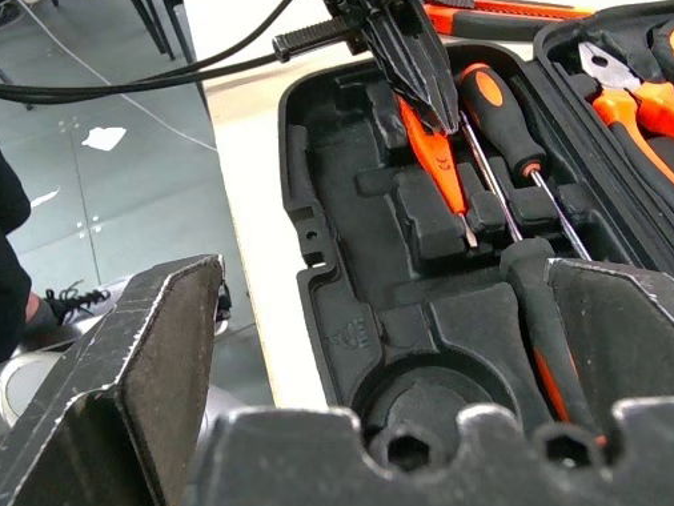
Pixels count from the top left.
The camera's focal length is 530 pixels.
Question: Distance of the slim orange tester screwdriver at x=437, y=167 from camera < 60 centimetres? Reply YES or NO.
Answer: YES

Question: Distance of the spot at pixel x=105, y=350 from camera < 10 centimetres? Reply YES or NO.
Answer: YES

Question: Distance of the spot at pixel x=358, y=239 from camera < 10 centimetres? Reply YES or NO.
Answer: NO

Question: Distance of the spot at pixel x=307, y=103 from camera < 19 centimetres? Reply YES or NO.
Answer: NO

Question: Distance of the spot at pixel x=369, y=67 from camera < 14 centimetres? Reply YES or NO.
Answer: NO

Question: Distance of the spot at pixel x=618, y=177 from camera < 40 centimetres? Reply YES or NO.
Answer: YES

